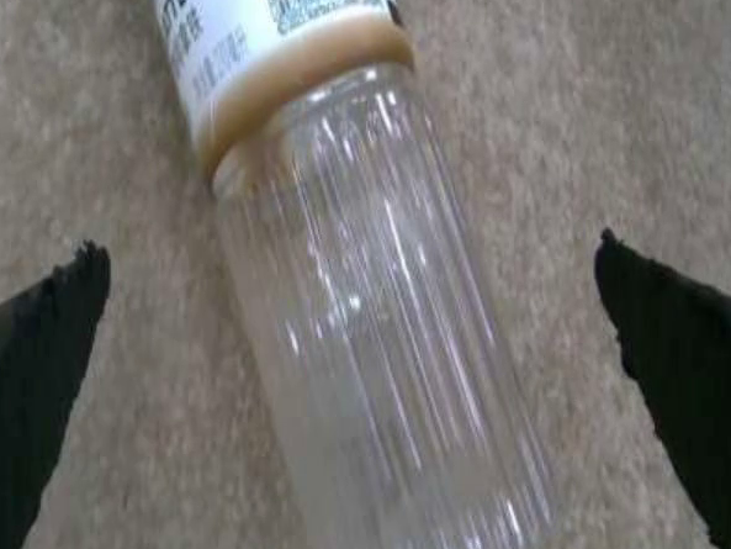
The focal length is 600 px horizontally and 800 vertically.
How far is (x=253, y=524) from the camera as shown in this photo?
148 mm

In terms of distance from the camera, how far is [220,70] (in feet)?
0.387

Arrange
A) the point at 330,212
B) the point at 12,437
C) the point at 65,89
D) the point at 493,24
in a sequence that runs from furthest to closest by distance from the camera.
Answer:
the point at 493,24 > the point at 65,89 > the point at 330,212 > the point at 12,437

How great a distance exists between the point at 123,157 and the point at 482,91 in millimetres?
135

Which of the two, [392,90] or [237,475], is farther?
[237,475]

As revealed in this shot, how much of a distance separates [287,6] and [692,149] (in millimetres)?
246

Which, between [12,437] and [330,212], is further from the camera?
[330,212]

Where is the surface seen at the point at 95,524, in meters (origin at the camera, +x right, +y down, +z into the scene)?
(-0.061, 0.042, 0.129)

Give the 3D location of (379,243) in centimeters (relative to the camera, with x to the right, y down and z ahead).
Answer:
(0.2, -0.5, 12.5)

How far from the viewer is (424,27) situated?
0.220 meters

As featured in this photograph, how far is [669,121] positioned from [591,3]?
0.057m

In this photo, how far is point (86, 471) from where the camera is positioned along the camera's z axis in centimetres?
13.0

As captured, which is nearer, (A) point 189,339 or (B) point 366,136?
(B) point 366,136

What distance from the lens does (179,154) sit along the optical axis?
15.8cm

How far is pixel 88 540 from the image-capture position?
0.128 meters

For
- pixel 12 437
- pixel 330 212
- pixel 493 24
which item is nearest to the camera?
pixel 12 437

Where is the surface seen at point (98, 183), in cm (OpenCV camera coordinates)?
(-6.8, -1.7, 14.5)

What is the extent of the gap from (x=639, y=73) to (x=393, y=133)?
20.6cm

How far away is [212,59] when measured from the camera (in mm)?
118

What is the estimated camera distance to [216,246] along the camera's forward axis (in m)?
0.158

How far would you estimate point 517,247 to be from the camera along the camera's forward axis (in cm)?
22.1

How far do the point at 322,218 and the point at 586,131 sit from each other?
0.171 metres

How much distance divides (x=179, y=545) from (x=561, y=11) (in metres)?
0.226
